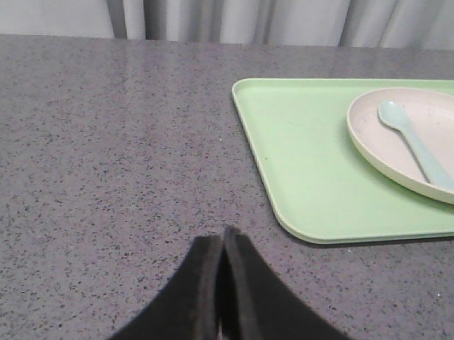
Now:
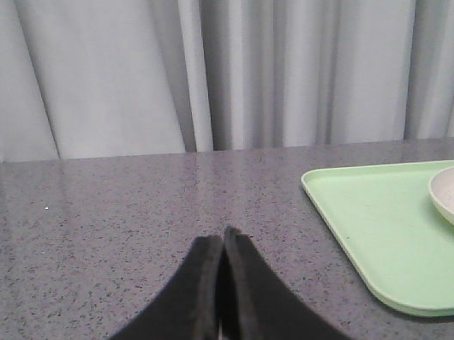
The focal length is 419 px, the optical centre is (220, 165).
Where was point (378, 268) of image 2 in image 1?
[287, 192]
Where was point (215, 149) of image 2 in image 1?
[147, 37]
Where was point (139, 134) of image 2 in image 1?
[60, 11]
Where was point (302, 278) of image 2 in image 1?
[218, 199]
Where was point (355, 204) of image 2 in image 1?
[279, 120]
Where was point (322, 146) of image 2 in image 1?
[259, 45]
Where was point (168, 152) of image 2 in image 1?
[94, 35]
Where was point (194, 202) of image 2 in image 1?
[120, 105]
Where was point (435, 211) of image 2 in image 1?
[348, 137]
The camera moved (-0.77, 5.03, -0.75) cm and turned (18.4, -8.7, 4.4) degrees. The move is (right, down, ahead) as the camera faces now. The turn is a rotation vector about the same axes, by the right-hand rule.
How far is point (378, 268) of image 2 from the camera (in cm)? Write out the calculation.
Same point in image 1: (287, 192)
Lens distortion: small
With the camera's turn undone = (287, 192) rotated by (-18.4, 8.7, -4.4) degrees = (371, 330)
Shift in y = 330 − 268 = 62 px
Pixels from centre = 330 − 165 = 165 px
Depth = (focal length × move down − pixels from centre × move ahead) / shift = (419 × 5.03 − 165 × (-0.75)) / 62 = (2107.57 − (-123.75)) / 62 = 2231.32 / 62 = 36.0 cm
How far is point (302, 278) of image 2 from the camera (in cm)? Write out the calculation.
Same point in image 1: (218, 199)
Lens distortion: small
With the camera's turn undone = (218, 199) rotated by (-18.4, 8.7, -4.4) degrees = (294, 342)
Shift in y = 342 − 278 = 64 px
Pixels from centre = 342 − 165 = 177 px
Depth = (focal length × move down − pixels from centre × move ahead) / shift = (419 × 5.03 − 177 × (-0.75)) / 64 = (2107.57 − (-132.75)) / 64 = 2240.32 / 64 = 35.0 cm
